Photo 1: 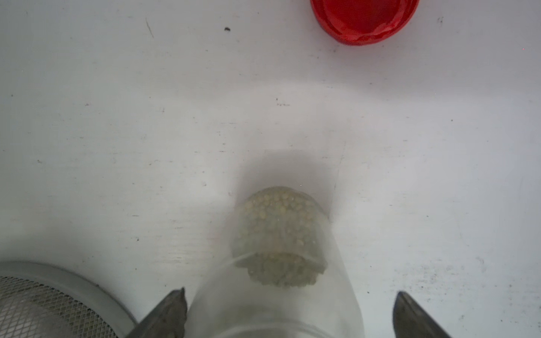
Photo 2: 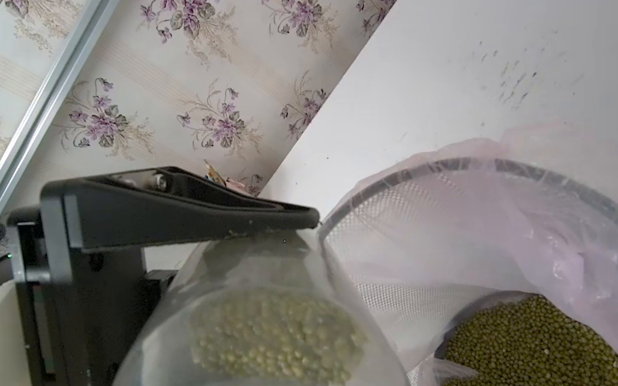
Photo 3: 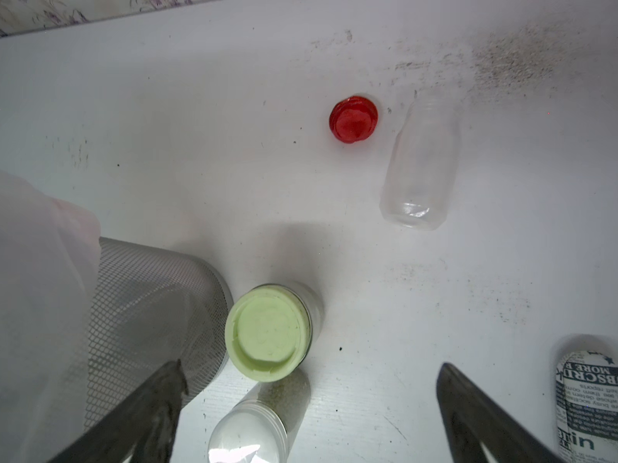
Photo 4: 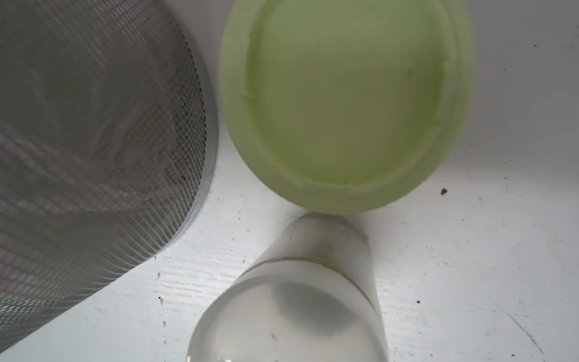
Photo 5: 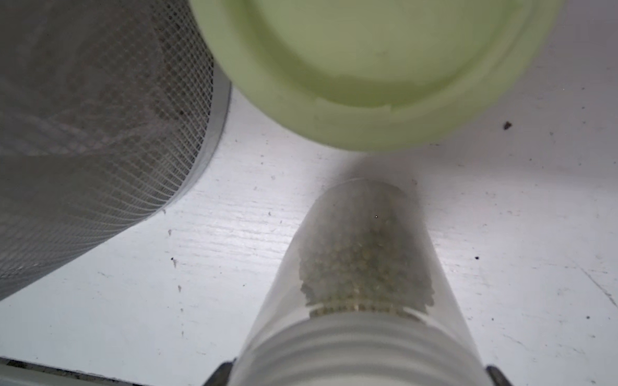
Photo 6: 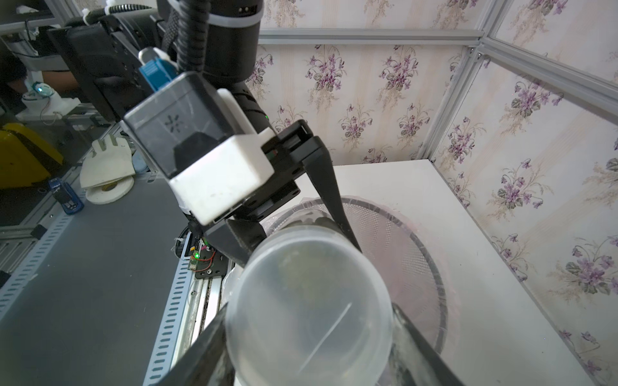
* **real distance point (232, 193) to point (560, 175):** 72.5 cm.
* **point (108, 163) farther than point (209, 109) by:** 61.1 cm.
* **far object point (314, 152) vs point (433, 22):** Point (433, 22).
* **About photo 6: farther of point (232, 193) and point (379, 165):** Point (379, 165).
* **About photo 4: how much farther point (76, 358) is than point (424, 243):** 5.1 cm.
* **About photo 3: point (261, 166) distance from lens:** 38.6 cm.
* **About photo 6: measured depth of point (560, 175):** 49.1 cm.
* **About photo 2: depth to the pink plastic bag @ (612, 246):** 20.3 cm.
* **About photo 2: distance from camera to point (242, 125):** 73.2 cm.
